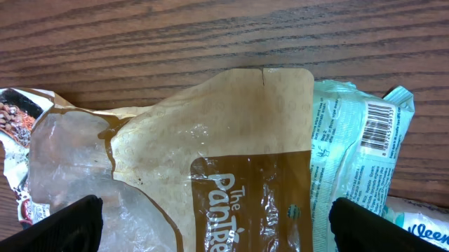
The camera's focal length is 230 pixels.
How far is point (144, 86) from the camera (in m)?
0.162
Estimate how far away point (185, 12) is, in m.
0.150
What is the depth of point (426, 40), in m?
0.131
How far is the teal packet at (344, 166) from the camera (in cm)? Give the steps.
Physical size ≈ 4.3 cm
Edges: (311, 165), (393, 169)
Size in the image = sqrt((393 - 311)^2 + (169 - 165)^2) = 82 px
Depth = focal length * physical size / size in the image = 230 * 4.3 / 82 = 12.1 cm
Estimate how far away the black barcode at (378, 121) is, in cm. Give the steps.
Physical size ≈ 2.3 cm
Edges: (374, 148), (381, 106)
Size in the image = sqrt((381 - 374)^2 + (148 - 106)^2) = 43 px
Depth = focal length * physical size / size in the image = 230 * 2.3 / 43 = 12.3 cm
